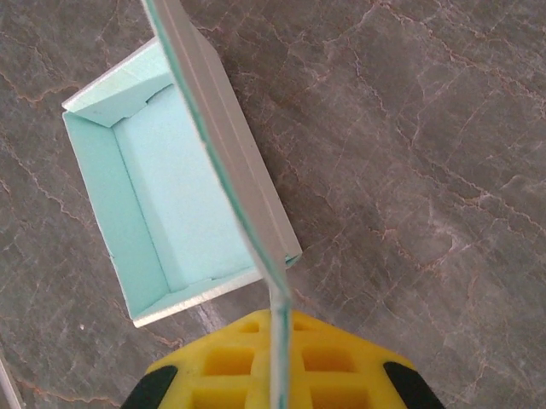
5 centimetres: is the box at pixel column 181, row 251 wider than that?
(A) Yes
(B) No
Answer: A
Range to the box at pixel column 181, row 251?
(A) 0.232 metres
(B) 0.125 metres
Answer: A
